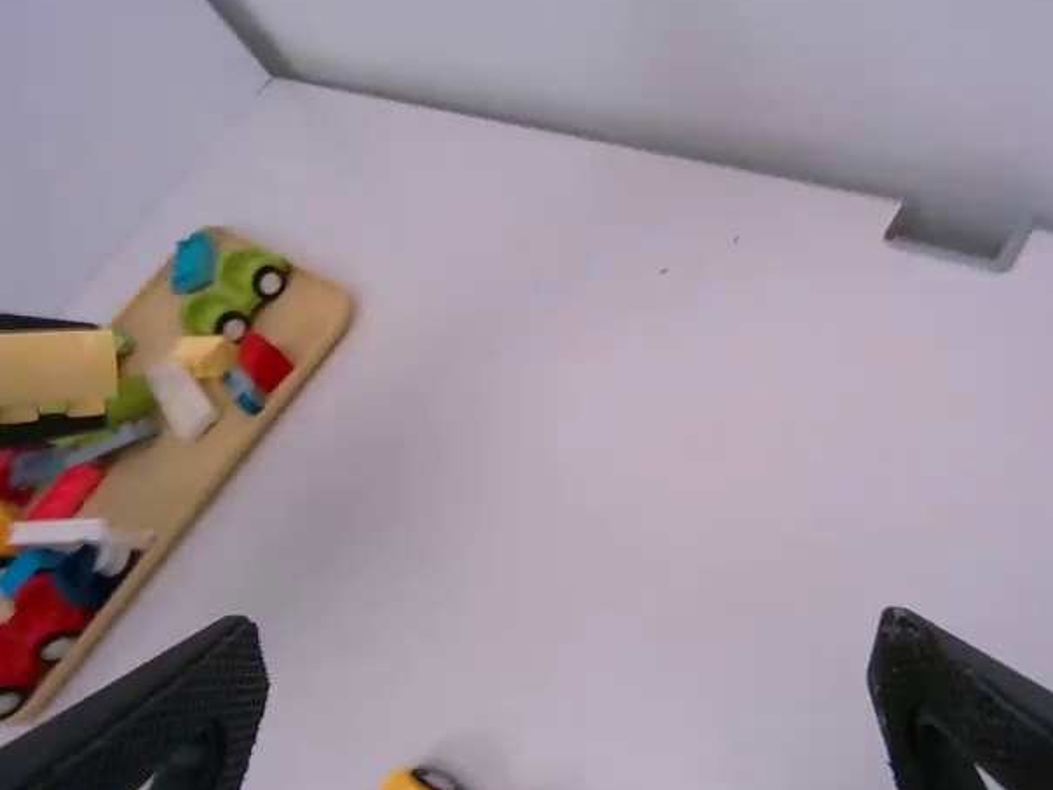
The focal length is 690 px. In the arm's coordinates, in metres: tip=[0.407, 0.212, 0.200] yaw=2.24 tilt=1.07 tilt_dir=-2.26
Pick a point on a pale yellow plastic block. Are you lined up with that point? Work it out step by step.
Pale yellow plastic block: pixel (44, 365)
Spot straight below the gripper: (775, 775)
Gap right in the picture: about -0.154 m
Gap up in the picture: about 0.090 m
Picture right, in the arm's axes = (cos(yaw), sin(yaw)) = (cos(2.24), sin(2.24)) = (-0.620, 0.784)
Picture up, in the arm's axes = (-sin(yaw), cos(yaw)) = (-0.784, -0.620)
Move = gap right * picture right + gap up * picture up = -0.154 * (-0.620, 0.784) + 0.090 * (-0.784, -0.620) = (0.025, -0.177) m
New position = tip + move = (0.407, 0.212) + (0.025, -0.177) = (0.432, 0.035) m
Distance to move = sqrt(0.025^2 + (-0.177)^2) = 0.179 m
Lined up (within 0.02 m)? 0.179 >= 0.02, so no
